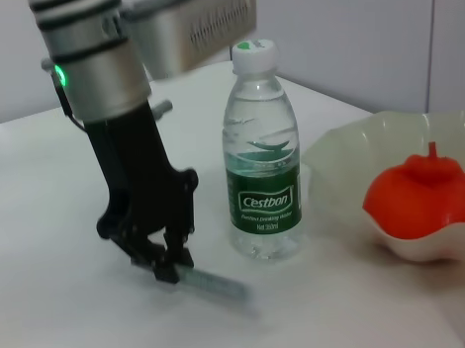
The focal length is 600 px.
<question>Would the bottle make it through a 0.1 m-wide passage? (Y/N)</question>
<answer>Y</answer>
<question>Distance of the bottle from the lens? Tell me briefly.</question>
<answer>The bottle sits about 0.457 m away.</answer>
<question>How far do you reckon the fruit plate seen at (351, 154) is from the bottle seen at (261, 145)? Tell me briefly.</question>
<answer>The distance is about 0.151 m.</answer>
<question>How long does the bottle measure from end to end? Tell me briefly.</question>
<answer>Roughly 0.179 m.</answer>
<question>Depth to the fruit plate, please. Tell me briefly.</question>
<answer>Around 0.566 m.</answer>
